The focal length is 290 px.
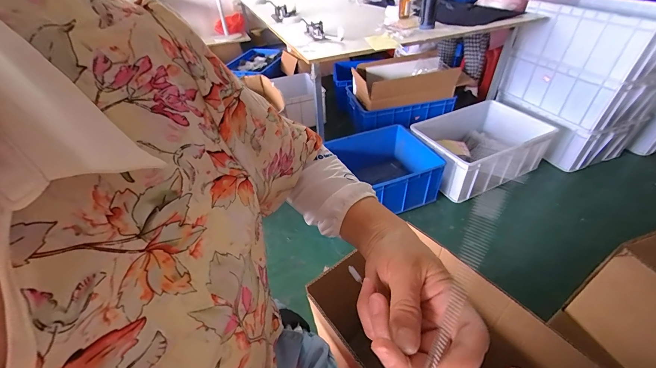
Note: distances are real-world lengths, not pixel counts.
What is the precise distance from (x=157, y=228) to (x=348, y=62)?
2.112 m

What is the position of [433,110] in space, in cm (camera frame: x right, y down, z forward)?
(63.8, -44.5, 174.9)

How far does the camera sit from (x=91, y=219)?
0.453 ft

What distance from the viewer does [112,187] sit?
0.148 meters

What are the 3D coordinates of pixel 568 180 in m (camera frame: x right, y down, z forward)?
(1.259, -0.019, 1.517)

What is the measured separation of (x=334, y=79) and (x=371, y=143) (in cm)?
68.7

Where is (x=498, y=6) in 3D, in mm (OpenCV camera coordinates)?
(950, -994, 1617)

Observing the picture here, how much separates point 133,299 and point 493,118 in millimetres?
1844

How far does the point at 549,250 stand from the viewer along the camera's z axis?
1.346 metres

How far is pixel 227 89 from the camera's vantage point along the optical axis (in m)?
0.233

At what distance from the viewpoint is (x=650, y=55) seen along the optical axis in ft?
3.548

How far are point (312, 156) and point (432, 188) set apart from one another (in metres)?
1.155

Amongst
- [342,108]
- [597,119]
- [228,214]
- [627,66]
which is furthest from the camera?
[342,108]

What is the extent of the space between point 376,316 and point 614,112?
64.58 inches

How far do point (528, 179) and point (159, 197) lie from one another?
1852 mm

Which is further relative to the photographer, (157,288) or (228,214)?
(228,214)

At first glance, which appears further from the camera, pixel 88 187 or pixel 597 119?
pixel 597 119

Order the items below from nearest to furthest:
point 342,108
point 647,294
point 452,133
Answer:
point 647,294
point 452,133
point 342,108

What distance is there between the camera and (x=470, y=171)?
1290 mm

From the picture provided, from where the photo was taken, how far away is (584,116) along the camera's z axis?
1.312 metres

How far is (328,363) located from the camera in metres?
0.362

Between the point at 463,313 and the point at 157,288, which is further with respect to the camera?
the point at 463,313

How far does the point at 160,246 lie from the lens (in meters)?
0.160
